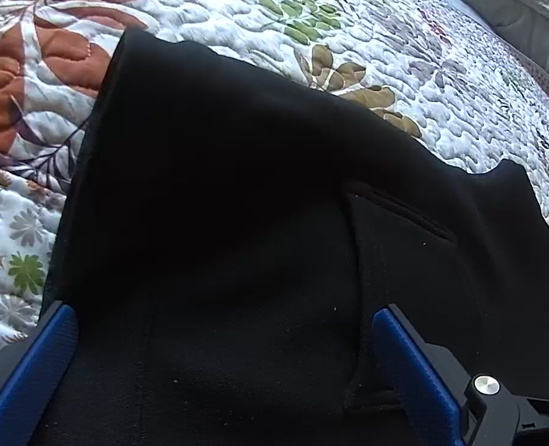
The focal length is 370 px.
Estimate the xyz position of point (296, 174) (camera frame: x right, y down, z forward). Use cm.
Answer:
(0.8, -1.8, 13.7)

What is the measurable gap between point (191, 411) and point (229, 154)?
82 millimetres

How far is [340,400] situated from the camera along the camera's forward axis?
114 millimetres

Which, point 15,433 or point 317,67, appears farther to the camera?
point 317,67

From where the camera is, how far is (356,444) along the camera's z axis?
0.112 meters

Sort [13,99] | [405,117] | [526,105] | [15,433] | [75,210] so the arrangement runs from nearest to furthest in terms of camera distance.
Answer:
1. [15,433]
2. [75,210]
3. [13,99]
4. [405,117]
5. [526,105]

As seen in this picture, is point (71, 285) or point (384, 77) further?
point (384, 77)

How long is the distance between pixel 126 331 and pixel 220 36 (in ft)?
0.562

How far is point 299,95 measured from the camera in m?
0.139

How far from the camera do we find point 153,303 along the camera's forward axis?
10.9 cm

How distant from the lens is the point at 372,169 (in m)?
0.160

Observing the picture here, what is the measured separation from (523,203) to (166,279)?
27.7 cm

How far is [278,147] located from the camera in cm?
13.0

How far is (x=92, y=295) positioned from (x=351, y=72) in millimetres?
234

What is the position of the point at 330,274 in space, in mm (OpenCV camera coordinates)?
(20, 19, 132)

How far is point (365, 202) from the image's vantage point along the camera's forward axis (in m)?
0.154

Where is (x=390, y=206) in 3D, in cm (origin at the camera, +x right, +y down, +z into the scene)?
(5.3, -0.7, 16.3)

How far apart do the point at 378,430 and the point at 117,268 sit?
0.354ft

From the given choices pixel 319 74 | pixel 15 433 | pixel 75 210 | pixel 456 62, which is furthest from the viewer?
pixel 456 62

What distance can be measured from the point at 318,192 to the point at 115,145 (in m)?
0.078

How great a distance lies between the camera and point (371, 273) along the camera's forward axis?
5.50 inches

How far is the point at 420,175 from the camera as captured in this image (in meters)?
0.183

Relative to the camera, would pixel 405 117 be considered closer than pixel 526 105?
Yes
